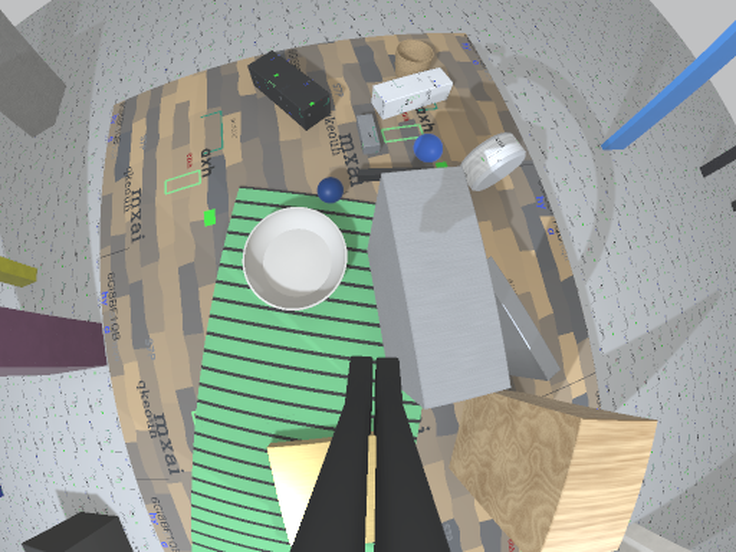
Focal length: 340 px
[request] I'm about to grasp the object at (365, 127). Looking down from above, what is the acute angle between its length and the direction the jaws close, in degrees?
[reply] 76 deg
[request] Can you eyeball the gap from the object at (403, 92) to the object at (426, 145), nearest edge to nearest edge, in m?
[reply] 0.056 m
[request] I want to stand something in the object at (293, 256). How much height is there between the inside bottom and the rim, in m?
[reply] 0.024 m
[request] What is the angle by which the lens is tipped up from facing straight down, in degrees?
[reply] 12 deg
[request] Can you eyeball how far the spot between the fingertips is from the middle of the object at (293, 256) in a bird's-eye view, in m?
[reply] 0.125 m
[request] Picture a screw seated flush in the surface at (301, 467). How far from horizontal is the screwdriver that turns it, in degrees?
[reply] 90 deg
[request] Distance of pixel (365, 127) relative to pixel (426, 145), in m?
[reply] 0.083 m
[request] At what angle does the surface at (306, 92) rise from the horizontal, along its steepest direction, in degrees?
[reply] 0 deg
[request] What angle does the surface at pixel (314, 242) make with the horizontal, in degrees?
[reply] 2 deg
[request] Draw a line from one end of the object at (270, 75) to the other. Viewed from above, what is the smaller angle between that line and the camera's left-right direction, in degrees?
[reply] 46 deg
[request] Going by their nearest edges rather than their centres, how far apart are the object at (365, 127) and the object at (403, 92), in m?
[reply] 0.016 m
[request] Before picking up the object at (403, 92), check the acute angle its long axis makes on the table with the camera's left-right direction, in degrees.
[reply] 27 deg
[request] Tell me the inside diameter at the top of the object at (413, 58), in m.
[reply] 0.052 m
